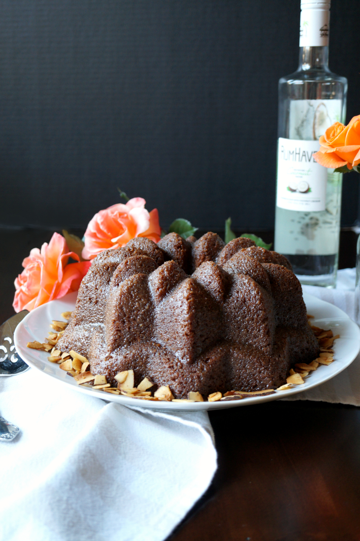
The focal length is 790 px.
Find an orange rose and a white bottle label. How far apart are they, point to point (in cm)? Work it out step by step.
Orange rose: at (48, 275), depth ≈ 80.5 cm
White bottle label: at (300, 176), depth ≈ 87.3 cm
Difference across the image ≈ 28.8 cm
Depth difference = 87.3 − 80.5 = 6.8 cm
Straight-line distance = √(difference across the image² + depth difference²) = √(28.8² + 6.8²) = 29.6 cm
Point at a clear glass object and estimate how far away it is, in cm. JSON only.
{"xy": [304, 125], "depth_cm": 87.9}
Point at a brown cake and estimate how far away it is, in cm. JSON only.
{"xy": [191, 315], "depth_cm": 64.8}
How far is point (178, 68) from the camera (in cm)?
120.8
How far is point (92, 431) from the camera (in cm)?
61.9
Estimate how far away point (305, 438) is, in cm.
63.9
